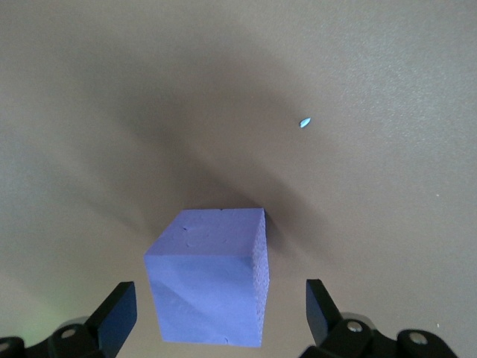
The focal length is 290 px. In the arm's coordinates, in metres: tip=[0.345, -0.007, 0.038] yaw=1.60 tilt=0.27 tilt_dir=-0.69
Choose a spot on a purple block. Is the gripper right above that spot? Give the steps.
Purple block: pixel (207, 262)
Going straight down, the gripper lands at: (221, 285)
Error right in the picture ~ -0.002 m
Error up in the picture ~ 0.025 m
Picture right, in the arm's axes = (cos(yaw), sin(yaw)) = (cos(1.60), sin(1.60)) = (-0.029, 1.000)
Picture up, in the arm's axes = (-sin(yaw), cos(yaw)) = (-1.000, -0.029)
Move = error right * picture right + error up * picture up = -0.002 * (-0.029, 1.000) + 0.025 * (-1.000, -0.029) = (-0.025, -0.003) m
New position = tip + move = (0.345, -0.007) + (-0.025, -0.003) = (0.320, -0.010) m
Distance to move = sqrt((-0.025)**2 + (-0.003)**2) = 0.025 m
Lined up (within 0.02 m)? 0.025 >= 0.02, so no
